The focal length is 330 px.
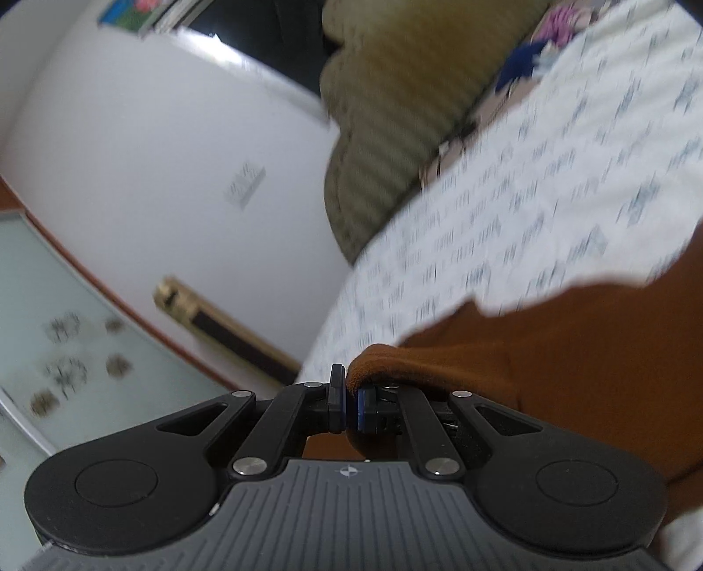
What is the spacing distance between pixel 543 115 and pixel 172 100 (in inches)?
53.81

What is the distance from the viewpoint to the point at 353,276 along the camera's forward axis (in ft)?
2.345

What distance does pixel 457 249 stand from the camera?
0.387 metres

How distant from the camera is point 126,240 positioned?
1.187 m

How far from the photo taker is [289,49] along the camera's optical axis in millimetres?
1092

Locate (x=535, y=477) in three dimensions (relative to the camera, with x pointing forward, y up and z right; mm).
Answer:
(49, -36, 37)

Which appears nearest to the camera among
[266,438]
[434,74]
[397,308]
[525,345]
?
[266,438]

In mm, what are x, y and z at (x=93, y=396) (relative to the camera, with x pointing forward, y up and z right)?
(777, -330, -820)

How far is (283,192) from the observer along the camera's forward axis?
1185mm

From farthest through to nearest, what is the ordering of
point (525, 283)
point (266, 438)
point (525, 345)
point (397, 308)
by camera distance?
1. point (397, 308)
2. point (525, 283)
3. point (525, 345)
4. point (266, 438)

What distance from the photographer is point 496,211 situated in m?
0.348

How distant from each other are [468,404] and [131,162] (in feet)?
5.028

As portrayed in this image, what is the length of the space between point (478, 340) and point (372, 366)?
0.176 m

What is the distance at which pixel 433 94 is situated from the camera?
1051 mm

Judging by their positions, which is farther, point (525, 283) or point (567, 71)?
point (567, 71)

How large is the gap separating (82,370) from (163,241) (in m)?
0.629

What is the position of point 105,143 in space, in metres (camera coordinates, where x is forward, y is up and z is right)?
(1.066, 0.683, -1.107)

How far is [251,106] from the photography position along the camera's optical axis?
1.102m

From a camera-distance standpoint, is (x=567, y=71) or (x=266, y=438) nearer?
(x=266, y=438)

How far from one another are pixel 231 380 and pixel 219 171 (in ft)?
2.980

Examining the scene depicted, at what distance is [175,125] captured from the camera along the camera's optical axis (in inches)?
42.91

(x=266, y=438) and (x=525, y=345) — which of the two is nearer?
(x=266, y=438)

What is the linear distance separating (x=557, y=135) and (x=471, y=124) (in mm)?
727
